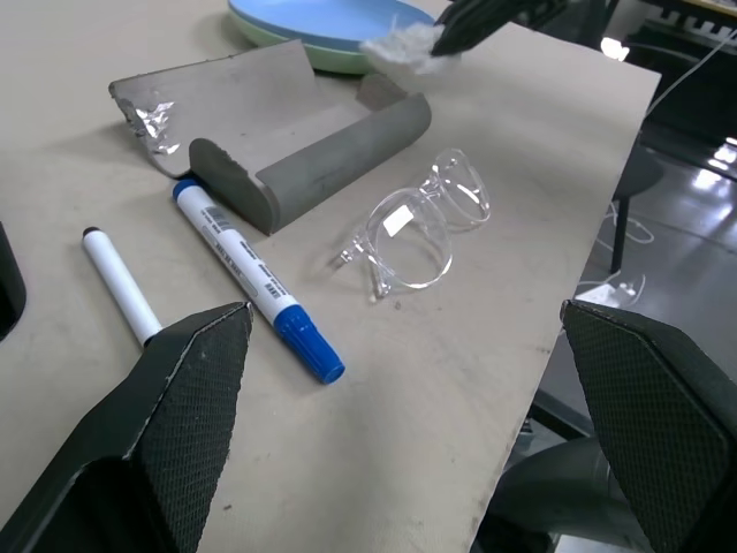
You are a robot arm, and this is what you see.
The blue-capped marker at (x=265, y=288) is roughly 1 cm across.
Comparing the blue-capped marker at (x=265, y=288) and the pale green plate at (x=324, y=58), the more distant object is the pale green plate.
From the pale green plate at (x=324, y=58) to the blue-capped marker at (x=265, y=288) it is 20 cm.
